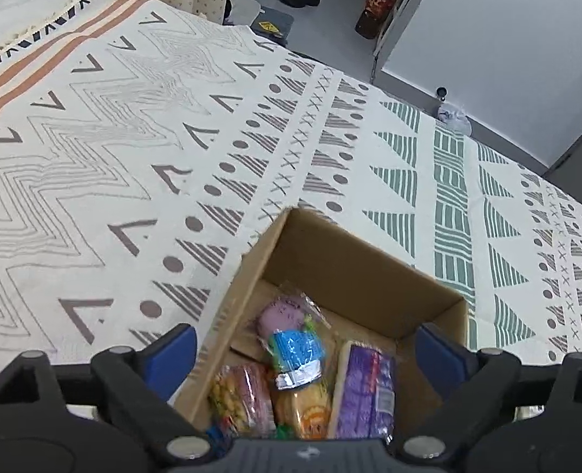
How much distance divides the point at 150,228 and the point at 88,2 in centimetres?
45.7

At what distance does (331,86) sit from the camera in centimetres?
57.1

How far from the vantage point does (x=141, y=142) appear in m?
0.397

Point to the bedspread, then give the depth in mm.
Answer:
[123,153], 380 mm

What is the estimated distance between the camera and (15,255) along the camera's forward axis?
0.916ft

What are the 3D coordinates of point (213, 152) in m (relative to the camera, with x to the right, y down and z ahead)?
(-0.084, -0.091, 0.425)

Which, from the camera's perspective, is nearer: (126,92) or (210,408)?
(210,408)

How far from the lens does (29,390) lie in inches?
3.13

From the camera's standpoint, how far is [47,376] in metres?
0.077

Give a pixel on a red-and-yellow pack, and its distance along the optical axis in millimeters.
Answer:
(242, 399), 246 millimeters

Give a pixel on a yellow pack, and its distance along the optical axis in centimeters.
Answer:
(304, 413), 25.6 centimeters

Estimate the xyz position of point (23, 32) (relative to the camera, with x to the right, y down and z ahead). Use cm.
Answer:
(-39.5, -29.5, 43.7)

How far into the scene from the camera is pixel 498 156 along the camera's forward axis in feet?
2.032

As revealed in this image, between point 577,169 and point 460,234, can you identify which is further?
point 577,169

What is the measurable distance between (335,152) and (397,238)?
0.134 meters

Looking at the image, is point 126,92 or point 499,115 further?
point 499,115

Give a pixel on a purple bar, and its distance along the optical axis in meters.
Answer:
(364, 388), 0.271 meters

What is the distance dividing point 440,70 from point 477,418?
5.248ft

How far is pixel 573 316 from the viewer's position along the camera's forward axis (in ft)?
1.507

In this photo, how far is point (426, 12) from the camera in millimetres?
1243

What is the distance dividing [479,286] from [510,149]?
1.372 m

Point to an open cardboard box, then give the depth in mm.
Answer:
(355, 272), 294 mm

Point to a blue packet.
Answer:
(297, 350)
